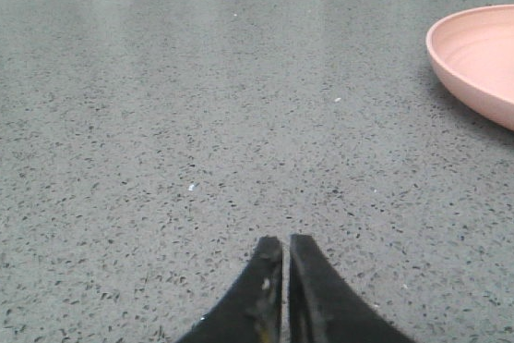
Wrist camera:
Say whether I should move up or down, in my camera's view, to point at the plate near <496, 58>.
up
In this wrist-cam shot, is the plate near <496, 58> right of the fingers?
Yes.
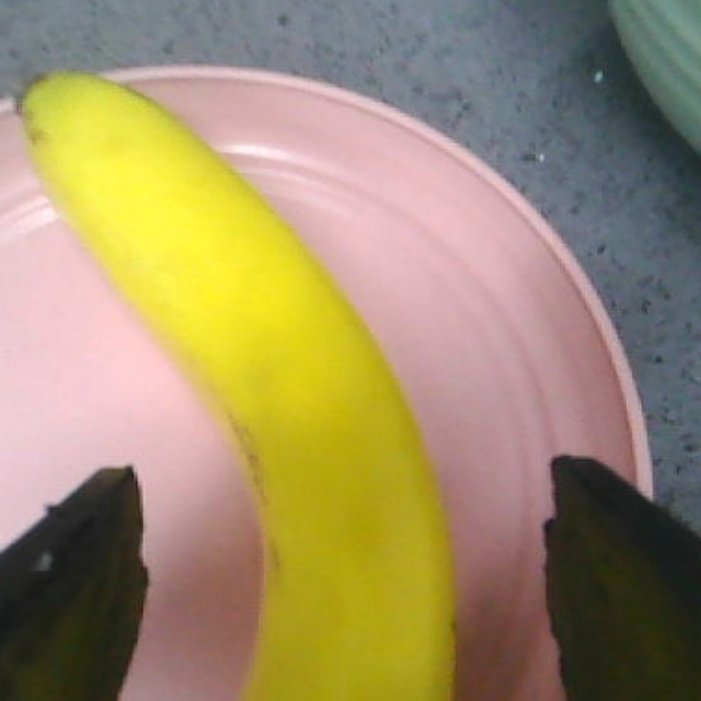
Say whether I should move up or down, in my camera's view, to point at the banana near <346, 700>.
down
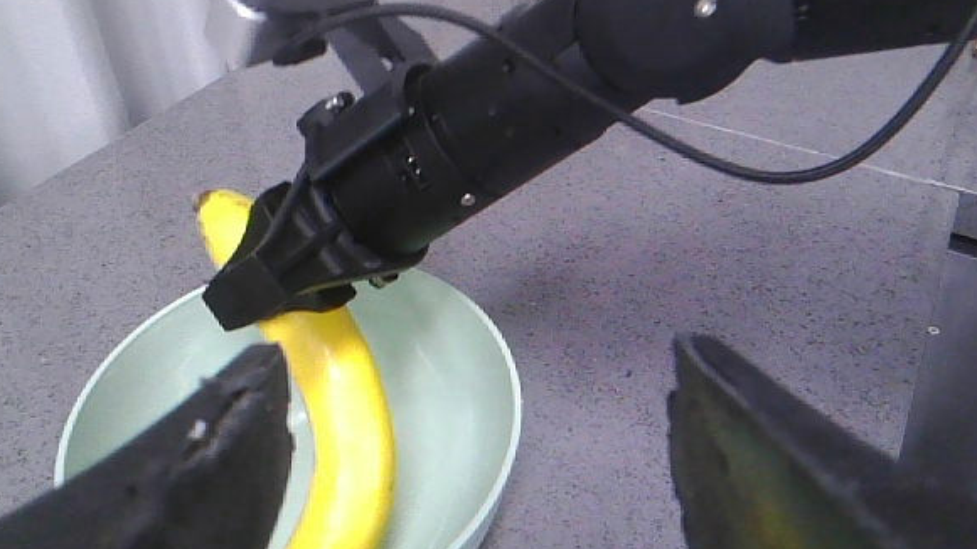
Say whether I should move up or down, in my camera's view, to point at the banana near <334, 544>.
down
